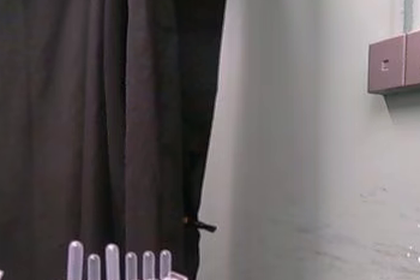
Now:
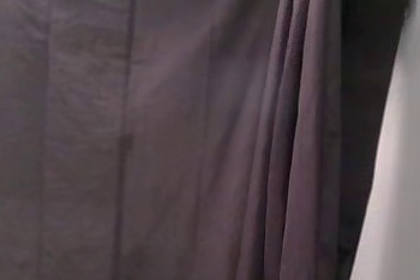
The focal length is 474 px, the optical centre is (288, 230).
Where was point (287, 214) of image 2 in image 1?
[127, 116]
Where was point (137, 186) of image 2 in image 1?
out of view
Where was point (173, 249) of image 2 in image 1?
[6, 163]
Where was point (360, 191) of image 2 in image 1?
[206, 94]
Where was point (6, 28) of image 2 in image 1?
out of view
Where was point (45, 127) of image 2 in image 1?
out of view
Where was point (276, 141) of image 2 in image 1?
[108, 39]
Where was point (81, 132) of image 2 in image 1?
out of view
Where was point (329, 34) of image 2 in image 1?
out of view
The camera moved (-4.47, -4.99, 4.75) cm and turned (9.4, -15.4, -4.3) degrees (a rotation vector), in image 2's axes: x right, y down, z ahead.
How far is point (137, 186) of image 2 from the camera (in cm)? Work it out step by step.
Match in image 1: out of view, so can't triangulate
Depth by eye ≈ 121.6 cm
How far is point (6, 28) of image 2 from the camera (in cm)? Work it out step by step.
Match in image 1: out of view, so can't triangulate
Depth by eye ≈ 116.2 cm
